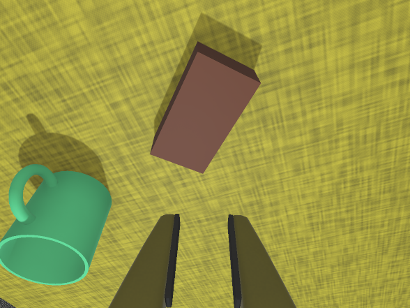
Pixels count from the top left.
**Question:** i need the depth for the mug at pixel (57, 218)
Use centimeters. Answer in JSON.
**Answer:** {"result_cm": 23.3}

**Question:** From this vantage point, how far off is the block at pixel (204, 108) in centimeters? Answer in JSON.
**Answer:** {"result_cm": 20.8}

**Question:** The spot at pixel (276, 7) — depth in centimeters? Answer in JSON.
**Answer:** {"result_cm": 19.4}

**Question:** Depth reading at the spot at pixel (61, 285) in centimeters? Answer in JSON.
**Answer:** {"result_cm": 41.7}

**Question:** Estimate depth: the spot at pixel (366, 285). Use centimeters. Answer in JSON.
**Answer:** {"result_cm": 43.2}

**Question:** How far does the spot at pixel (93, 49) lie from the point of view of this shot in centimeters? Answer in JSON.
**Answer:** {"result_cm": 20.8}

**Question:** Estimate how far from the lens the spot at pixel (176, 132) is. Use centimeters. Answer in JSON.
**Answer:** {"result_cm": 22.1}

